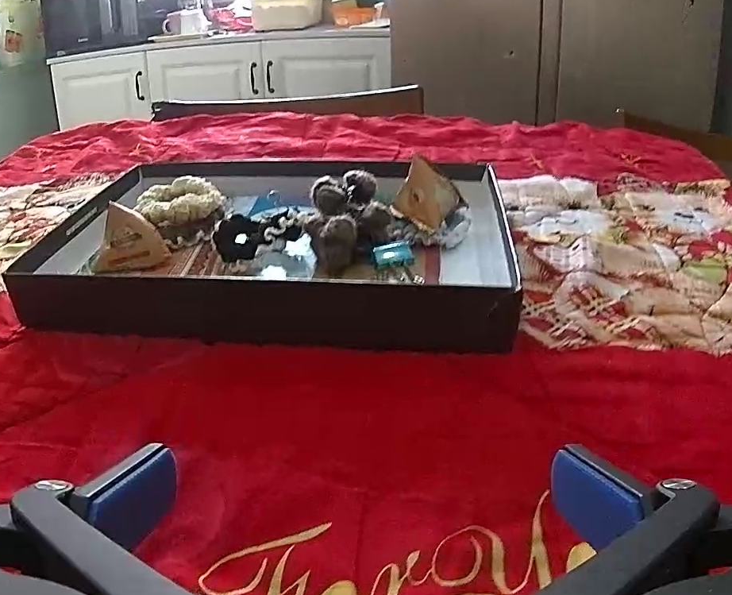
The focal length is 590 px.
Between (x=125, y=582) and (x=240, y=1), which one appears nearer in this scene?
(x=125, y=582)

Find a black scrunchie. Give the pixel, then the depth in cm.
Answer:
(247, 237), 41.5 cm

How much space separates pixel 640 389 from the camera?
284 millimetres

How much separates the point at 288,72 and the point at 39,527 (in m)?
1.987

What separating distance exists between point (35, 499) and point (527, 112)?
1578mm

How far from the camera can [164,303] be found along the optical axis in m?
0.325

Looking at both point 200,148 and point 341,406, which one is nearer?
point 341,406

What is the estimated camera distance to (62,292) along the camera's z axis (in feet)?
1.086

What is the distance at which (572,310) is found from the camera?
13.67 inches

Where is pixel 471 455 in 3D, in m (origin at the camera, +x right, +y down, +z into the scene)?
(0.046, 0.070, 0.252)

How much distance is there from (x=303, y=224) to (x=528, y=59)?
1.258 meters

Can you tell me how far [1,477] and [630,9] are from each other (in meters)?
1.611

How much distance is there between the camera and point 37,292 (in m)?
0.334

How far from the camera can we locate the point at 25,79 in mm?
1953

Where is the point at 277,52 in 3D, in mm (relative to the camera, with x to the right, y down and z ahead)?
(-297, -821, 1855)

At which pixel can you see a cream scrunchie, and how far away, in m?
(176, 197), 0.457 m

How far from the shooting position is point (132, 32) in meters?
1.882

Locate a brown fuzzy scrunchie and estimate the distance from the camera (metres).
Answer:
[341, 218], 0.378 metres

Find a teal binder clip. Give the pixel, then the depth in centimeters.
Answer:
[393,257], 39.2 centimeters

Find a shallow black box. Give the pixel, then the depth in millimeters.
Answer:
(258,322), 323 millimeters

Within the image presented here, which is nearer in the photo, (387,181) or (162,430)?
(162,430)

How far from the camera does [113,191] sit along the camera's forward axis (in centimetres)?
47.2
